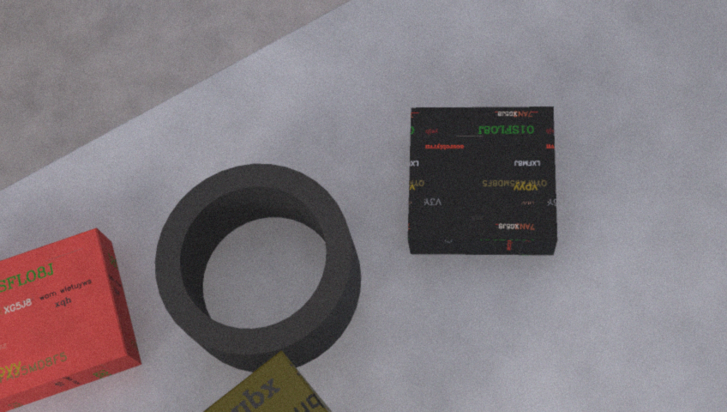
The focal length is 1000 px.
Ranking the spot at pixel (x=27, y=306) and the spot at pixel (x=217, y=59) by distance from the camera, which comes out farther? The spot at pixel (x=217, y=59)
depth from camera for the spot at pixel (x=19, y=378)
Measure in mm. 521 mm
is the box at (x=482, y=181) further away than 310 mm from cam Yes
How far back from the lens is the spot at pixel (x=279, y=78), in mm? 598 mm
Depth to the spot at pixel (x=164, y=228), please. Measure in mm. 520 mm
